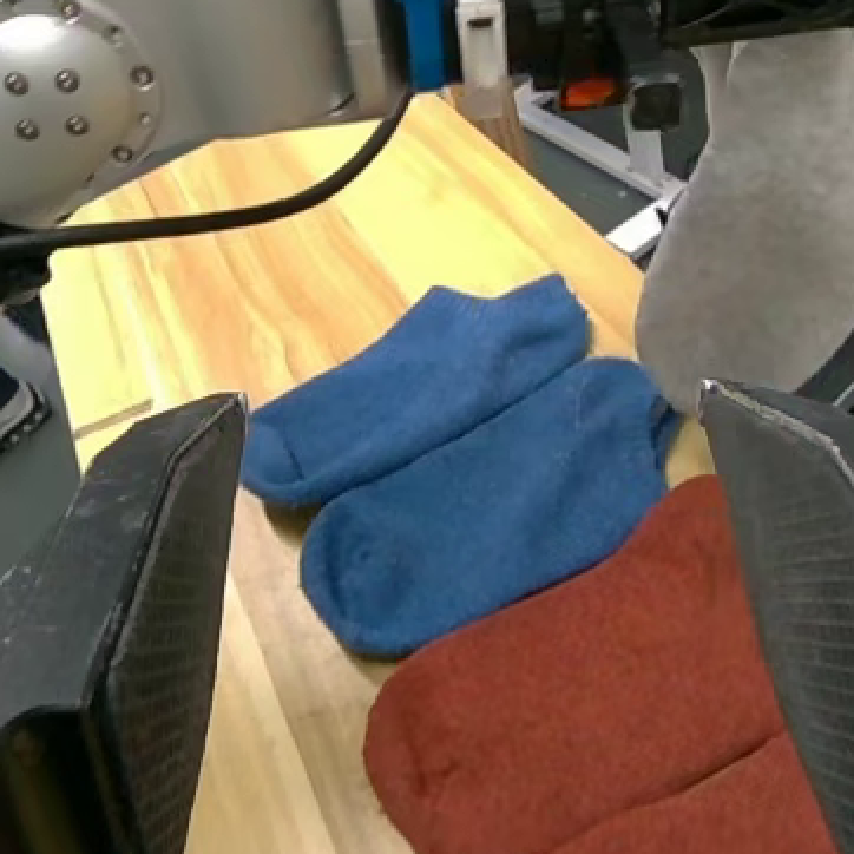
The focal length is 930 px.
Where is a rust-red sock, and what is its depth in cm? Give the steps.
Position in the image: (572, 711)
Opposite edges: (524, 602), (650, 802)
Apparent size = √((650 − 524)² + (802 − 602)²) = 236 px
Physical size ≈ 7.5 cm
Depth = focal length × physical size / apparent size = 930 × 7.5 / 236 = 29.6 cm
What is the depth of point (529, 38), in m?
0.228
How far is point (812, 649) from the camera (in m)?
0.079
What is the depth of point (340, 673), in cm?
34.6
